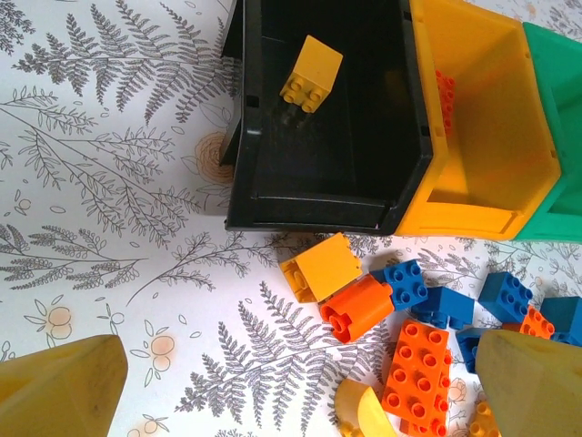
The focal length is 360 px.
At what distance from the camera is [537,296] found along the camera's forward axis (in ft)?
1.096

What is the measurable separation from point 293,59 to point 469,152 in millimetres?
183

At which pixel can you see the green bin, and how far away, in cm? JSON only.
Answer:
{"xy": [559, 137], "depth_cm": 27.2}

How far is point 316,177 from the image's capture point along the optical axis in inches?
10.80

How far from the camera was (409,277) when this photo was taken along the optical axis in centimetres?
26.3

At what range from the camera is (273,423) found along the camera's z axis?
221 millimetres

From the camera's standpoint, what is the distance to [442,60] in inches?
12.75

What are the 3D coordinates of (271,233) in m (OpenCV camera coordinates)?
(-0.016, 0.010, 0.253)

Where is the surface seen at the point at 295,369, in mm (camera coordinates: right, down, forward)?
(1, 100, 235)

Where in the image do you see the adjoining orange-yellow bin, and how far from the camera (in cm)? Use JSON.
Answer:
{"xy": [473, 196], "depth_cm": 32.5}

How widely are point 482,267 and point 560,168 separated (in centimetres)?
10.2

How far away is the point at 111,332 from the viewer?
202mm

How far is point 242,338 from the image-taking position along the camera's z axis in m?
0.228

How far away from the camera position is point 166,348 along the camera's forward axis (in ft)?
0.690

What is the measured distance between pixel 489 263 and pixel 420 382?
5.76 inches

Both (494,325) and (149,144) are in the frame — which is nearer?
(149,144)

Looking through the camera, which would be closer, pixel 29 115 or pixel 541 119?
pixel 29 115

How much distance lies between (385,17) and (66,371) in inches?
11.19

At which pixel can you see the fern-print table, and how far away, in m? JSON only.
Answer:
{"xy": [118, 156], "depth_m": 0.228}

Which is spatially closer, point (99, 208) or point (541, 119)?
point (99, 208)
